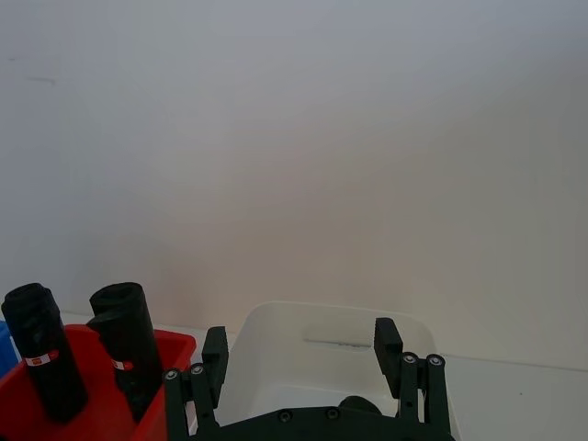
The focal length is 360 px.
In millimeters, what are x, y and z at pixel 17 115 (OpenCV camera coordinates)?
(-339, -131, 443)

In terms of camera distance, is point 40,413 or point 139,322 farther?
point 40,413

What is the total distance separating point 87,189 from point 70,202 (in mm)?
37

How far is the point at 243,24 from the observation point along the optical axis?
362 millimetres

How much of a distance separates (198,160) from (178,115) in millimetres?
55

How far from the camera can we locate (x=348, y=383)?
42.2 cm

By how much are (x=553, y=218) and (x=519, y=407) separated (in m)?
0.220

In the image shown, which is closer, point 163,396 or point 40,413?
point 163,396

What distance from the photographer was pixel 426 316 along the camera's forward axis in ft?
1.534

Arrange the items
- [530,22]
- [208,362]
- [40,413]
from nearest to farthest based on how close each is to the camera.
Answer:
[208,362] < [530,22] < [40,413]

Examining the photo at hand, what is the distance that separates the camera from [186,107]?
40.7 cm

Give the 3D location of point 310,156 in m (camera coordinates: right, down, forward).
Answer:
(0.020, -0.072, 0.405)

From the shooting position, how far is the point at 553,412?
406 millimetres

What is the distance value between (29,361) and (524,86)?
21.62 inches

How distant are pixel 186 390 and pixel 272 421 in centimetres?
4.5

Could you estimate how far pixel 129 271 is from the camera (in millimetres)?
514

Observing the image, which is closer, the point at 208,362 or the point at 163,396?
the point at 208,362

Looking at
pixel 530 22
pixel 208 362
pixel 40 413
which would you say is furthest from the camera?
pixel 40 413

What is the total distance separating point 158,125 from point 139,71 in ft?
0.199

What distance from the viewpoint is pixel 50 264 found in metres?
0.530

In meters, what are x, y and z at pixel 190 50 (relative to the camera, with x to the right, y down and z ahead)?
(-0.108, -0.180, 0.381)

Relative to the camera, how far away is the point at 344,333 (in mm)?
398

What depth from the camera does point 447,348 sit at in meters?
0.483
